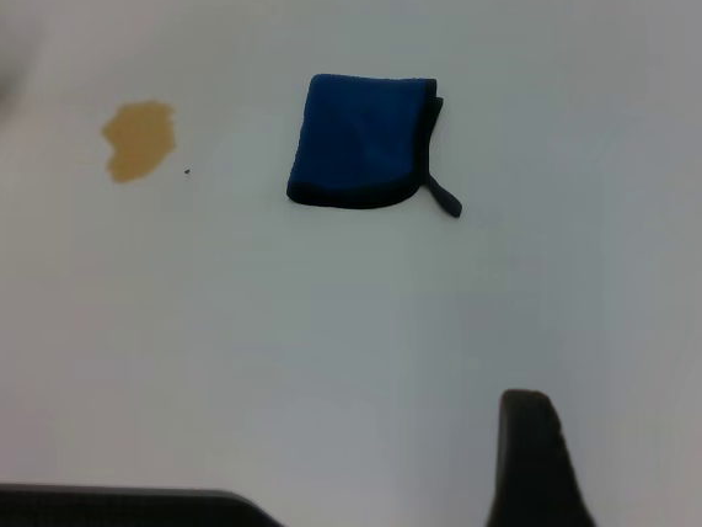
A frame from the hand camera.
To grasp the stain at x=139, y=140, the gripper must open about 0.051 m.
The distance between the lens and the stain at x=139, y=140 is 0.608 m.
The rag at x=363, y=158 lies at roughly 0.579 m from the camera.
